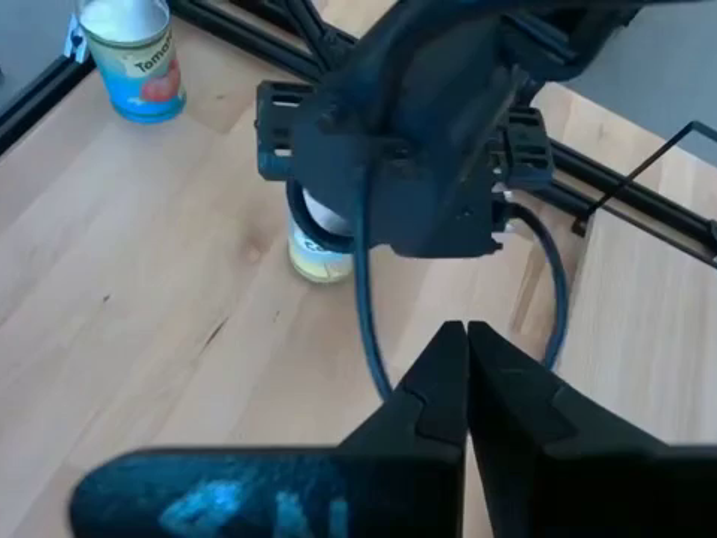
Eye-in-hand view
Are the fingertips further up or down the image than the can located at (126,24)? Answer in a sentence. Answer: The fingertips are further down in the image.
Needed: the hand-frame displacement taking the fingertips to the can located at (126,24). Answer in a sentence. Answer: That's 9.3 in left, 4.0 in up and 12.7 in forward.
